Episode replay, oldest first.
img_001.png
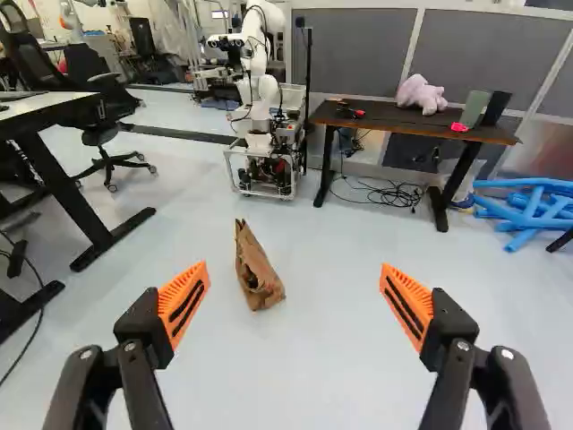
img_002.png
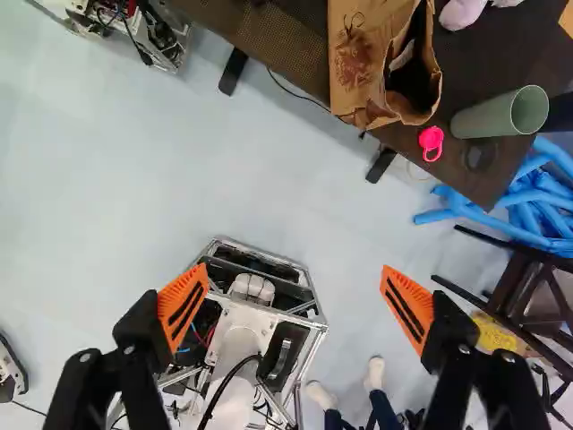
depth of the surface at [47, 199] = 4 feet
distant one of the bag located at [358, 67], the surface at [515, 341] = The surface at [515, 341]
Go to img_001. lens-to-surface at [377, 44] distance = 5 feet
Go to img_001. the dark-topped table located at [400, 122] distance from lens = 4 feet
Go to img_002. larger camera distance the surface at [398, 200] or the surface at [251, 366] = The surface at [398, 200]
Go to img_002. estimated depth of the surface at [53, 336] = 4 feet
